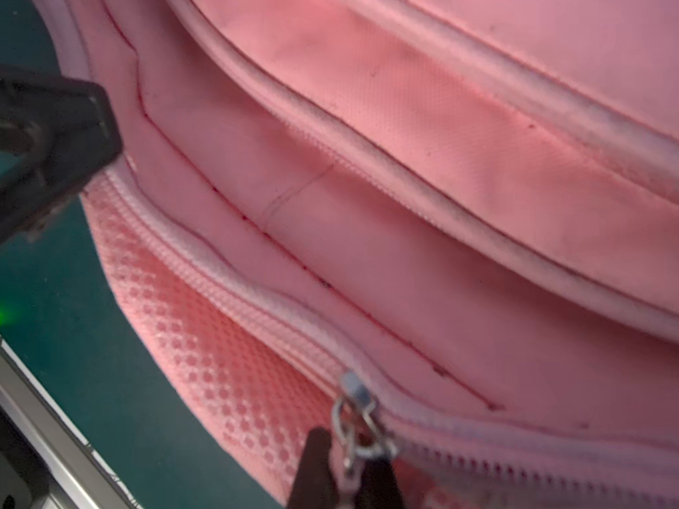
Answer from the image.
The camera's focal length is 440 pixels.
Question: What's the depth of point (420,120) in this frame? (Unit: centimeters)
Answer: 11.3 cm

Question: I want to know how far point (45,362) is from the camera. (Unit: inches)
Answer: 8.3 in

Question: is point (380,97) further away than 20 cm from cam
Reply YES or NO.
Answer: NO

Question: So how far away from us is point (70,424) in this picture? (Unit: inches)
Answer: 8.2 in

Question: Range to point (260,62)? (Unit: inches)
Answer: 5.0 in

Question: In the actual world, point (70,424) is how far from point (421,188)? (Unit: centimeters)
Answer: 19.7 cm

